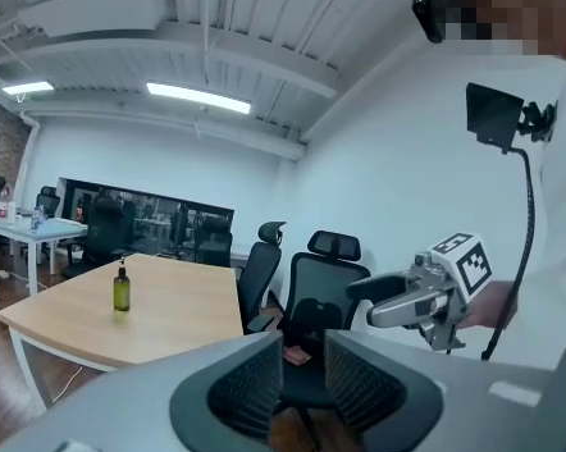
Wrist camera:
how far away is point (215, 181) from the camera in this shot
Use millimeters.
2642 mm.
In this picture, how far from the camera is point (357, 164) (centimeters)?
127.8 cm.
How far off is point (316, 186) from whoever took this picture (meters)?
1.821 m.
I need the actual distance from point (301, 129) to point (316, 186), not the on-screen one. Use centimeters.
105.1 cm.
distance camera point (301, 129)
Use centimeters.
239.9 cm.
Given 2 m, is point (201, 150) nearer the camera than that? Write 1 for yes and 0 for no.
0
